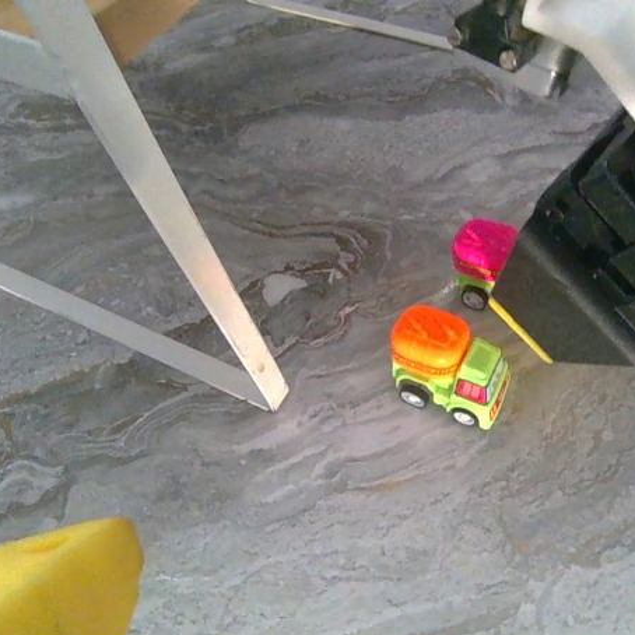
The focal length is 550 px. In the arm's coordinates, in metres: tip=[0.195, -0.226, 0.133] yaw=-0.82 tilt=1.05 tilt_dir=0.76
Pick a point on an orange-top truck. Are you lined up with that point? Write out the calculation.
Orange-top truck: pixel (452, 369)
Going straight down, the gripper lands at: (413, 629)
Gap right in the image ≈ 0.016 m
Gap up in the image ≈ 0.086 m
Image right, in the arm's axes = (cos(yaw), sin(yaw)) = (cos(-0.82), sin(-0.82)) = (0.682, -0.731)
Image up, in the arm's axes = (-sin(yaw), cos(yaw)) = (0.731, 0.682)
Move = gap right * image right + gap up * image up = 0.016 * (0.682, -0.731) + 0.086 * (0.731, 0.682) = (0.074, 0.047) m
New position = tip + move = (0.195, -0.226) + (0.074, 0.047) = (0.269, -0.179) m
Length of the move = sqrt(0.074^2 + 0.047^2) = 0.088 m
Lined up (within 0.02 m)? 0.088 >= 0.02, so no
